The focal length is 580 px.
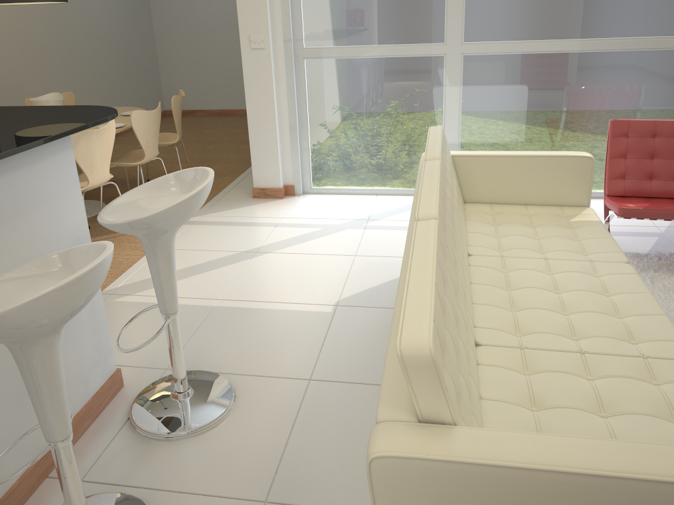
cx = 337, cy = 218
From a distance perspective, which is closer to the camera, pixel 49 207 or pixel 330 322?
pixel 49 207

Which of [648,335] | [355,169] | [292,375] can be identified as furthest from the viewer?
[355,169]

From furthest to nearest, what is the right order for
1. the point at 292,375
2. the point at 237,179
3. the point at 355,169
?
the point at 237,179 > the point at 355,169 > the point at 292,375

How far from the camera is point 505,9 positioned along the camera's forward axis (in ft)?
14.7

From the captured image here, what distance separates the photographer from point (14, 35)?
20.4 ft

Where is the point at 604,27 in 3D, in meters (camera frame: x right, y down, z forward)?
(2.02, -1.44, 4.41)

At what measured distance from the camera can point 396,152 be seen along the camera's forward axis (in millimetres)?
5021

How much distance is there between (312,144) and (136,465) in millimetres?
3384

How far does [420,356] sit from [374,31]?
394cm

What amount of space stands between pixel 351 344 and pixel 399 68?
8.77 ft

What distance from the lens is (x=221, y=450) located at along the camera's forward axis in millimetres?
2241

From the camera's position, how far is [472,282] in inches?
98.4

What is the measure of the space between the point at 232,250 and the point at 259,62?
1667mm

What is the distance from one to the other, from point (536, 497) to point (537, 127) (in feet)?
13.2

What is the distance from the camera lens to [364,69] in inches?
190

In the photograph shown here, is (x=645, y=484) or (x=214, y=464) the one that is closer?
(x=645, y=484)

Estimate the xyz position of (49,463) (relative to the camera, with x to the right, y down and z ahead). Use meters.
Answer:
(-1.06, 0.91, 2.16)

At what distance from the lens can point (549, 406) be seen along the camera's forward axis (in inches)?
68.7

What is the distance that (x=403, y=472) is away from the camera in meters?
1.17

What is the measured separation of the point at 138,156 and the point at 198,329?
7.93ft

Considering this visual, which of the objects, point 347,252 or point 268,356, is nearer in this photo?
point 268,356

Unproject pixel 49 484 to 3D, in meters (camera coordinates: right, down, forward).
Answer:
(-1.04, 0.97, 2.11)

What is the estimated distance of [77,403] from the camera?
234 centimetres
